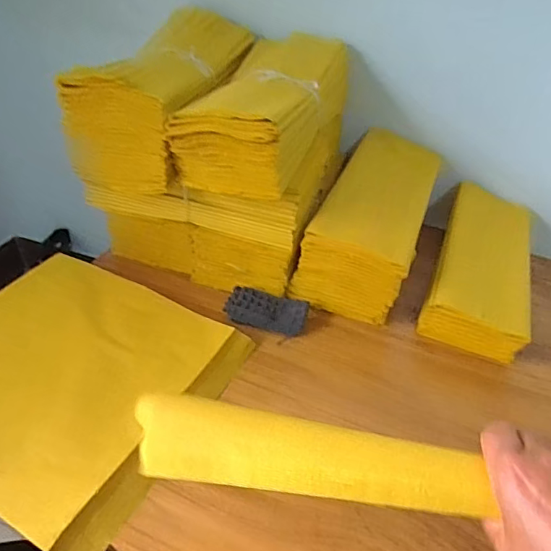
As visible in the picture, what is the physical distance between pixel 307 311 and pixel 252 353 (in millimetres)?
101

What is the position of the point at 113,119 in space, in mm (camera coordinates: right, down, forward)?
(-189, -182, 561)

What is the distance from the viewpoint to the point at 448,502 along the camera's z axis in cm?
32.2

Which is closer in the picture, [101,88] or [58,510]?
[58,510]

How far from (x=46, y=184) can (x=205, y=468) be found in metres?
1.219

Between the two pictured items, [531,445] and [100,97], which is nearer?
[531,445]

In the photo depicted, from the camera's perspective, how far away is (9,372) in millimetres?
537

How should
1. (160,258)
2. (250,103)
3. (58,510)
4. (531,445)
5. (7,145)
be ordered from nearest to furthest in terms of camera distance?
(531,445), (58,510), (250,103), (160,258), (7,145)

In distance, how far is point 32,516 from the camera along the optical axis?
428mm

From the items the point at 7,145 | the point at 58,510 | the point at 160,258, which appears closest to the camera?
the point at 58,510

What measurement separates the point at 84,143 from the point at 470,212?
1.808 feet

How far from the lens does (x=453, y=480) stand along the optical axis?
0.321 metres

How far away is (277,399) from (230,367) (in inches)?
2.67

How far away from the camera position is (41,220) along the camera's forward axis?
4.443 ft

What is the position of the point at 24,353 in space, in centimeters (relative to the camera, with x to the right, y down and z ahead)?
(-29.0, 9.1, 55.4)

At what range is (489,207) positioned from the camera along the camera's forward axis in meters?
0.743

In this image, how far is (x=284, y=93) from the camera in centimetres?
57.3

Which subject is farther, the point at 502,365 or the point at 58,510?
the point at 502,365

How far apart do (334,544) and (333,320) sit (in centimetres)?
28.9

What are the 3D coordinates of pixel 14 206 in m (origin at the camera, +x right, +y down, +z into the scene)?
(-0.703, -0.186, 1.288)

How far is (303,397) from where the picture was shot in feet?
1.869

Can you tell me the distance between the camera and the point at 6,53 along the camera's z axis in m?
1.155

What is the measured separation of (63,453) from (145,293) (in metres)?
0.234
